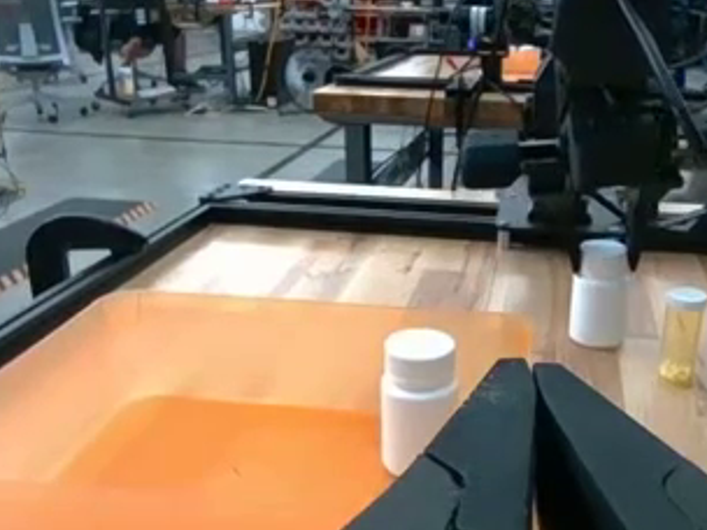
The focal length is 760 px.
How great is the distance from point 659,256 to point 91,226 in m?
0.519

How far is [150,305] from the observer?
47.8cm

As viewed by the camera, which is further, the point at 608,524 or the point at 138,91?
the point at 138,91

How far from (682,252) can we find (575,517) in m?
0.695

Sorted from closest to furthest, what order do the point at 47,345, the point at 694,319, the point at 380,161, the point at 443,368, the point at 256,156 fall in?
1. the point at 443,368
2. the point at 47,345
3. the point at 694,319
4. the point at 380,161
5. the point at 256,156

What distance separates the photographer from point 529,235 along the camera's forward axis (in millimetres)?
734

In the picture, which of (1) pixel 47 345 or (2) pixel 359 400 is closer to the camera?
(1) pixel 47 345

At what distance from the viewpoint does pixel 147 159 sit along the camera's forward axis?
439.1 centimetres

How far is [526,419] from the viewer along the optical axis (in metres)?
0.083

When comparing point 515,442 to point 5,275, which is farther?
point 5,275

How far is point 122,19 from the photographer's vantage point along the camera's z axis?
5095mm

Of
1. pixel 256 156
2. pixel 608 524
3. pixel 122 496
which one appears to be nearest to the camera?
pixel 608 524

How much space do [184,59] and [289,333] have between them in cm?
519.9

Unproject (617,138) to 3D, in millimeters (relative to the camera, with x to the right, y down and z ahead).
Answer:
(153, -74, 419)

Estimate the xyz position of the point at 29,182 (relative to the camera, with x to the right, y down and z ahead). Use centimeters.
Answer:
(-162.2, -41.9, 411.0)

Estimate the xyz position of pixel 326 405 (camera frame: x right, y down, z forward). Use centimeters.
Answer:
(-1.5, 8.7, 47.1)

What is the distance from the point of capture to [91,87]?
572.2 cm

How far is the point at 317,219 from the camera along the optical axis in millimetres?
815

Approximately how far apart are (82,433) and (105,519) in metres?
0.143

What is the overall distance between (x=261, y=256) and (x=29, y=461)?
362mm

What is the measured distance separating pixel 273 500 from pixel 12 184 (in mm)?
4131

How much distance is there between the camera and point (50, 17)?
4895mm

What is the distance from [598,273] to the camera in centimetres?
51.6
